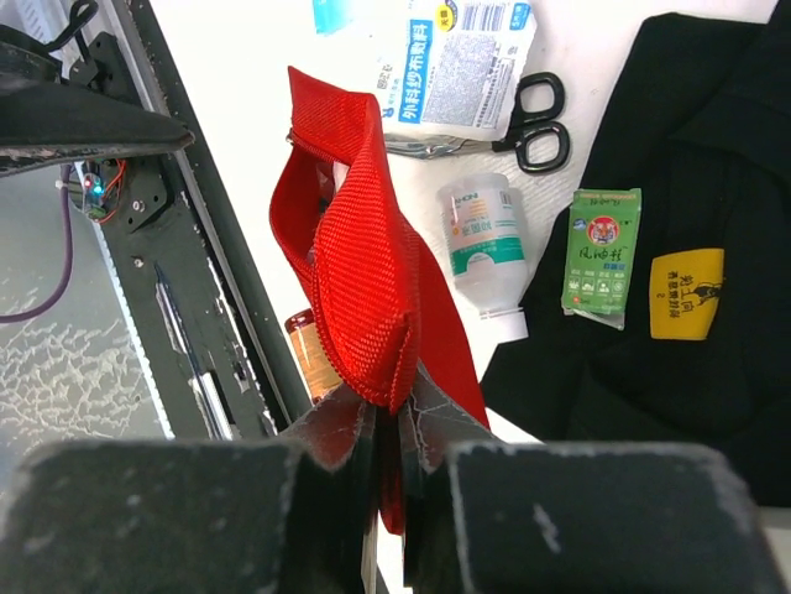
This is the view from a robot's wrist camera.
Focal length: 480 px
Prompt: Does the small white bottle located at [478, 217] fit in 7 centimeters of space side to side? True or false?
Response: True.

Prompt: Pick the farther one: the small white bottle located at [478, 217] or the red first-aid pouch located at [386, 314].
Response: Out of the small white bottle located at [478, 217] and the red first-aid pouch located at [386, 314], the one further from the camera is the small white bottle.

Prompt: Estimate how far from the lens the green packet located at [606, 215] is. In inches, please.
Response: From the lens, the green packet located at [606, 215] is about 9.9 inches away.

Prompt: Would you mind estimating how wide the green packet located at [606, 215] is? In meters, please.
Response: The estimated width of the green packet located at [606, 215] is 0.033 meters.

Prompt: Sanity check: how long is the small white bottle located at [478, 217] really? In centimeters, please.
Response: At its longest, the small white bottle located at [478, 217] measures roughly 9.7 centimeters.

